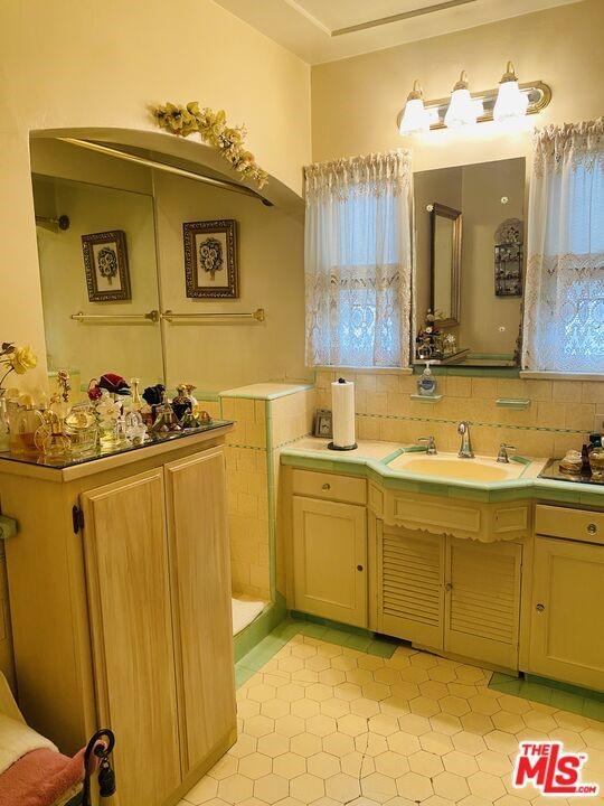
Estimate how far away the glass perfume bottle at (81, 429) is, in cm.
163.9
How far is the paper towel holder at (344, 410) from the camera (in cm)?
294.8
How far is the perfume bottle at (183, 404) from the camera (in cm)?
198.7
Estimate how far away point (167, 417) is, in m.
1.918
